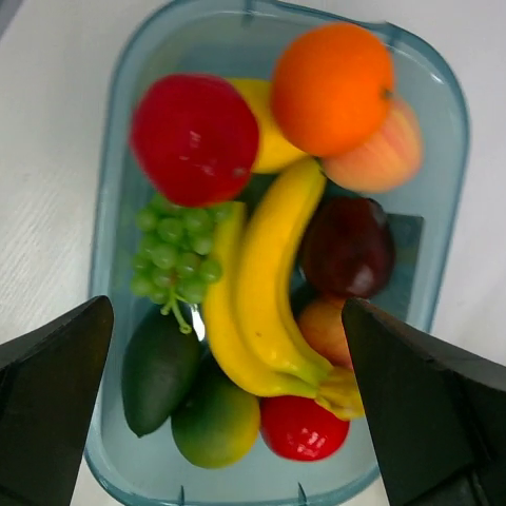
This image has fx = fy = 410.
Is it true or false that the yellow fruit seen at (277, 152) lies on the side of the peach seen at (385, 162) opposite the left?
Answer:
False.
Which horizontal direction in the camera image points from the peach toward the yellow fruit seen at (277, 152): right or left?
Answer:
Left.
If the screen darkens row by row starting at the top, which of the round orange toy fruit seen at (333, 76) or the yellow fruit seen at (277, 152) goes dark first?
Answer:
The round orange toy fruit.
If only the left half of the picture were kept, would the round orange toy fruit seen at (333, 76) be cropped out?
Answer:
Yes.
